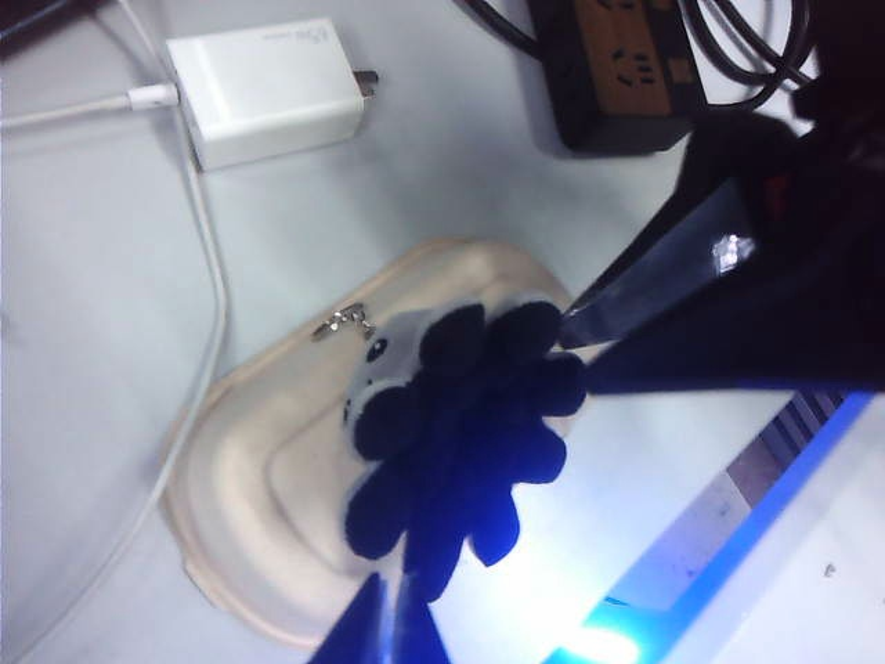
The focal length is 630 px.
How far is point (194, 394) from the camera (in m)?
0.243
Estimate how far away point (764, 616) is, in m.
0.313
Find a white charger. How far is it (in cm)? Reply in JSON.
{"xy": [268, 90], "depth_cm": 24.6}
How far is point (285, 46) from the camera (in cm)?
25.3
